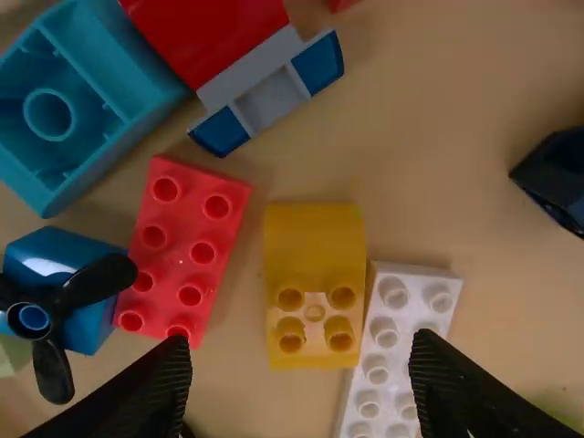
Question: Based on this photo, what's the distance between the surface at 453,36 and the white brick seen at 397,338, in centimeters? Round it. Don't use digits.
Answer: Ten centimetres

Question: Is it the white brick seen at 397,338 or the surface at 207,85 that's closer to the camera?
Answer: The surface at 207,85

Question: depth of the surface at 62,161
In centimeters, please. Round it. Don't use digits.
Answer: Ten centimetres

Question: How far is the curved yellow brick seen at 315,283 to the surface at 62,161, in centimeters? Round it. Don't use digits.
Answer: Eight centimetres

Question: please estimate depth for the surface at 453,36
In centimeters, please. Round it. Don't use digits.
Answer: Eleven centimetres

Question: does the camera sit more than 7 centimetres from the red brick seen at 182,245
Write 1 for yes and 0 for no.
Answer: 1

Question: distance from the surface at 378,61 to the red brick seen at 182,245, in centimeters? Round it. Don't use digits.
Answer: Nine centimetres

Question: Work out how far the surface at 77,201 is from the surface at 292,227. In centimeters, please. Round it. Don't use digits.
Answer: Eight centimetres

